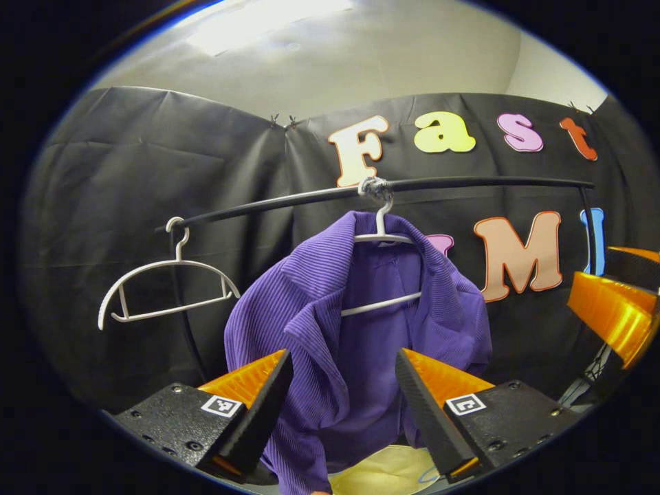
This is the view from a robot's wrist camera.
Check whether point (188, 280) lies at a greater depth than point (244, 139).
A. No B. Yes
A.
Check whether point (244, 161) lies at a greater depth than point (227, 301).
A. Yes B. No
A.
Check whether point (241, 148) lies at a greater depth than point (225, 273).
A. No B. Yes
B.
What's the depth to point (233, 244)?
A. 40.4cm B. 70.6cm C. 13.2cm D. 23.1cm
B.
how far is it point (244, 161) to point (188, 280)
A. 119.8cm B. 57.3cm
B.
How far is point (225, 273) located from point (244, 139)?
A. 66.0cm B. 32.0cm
A.
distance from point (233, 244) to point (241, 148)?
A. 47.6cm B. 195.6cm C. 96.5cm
A.
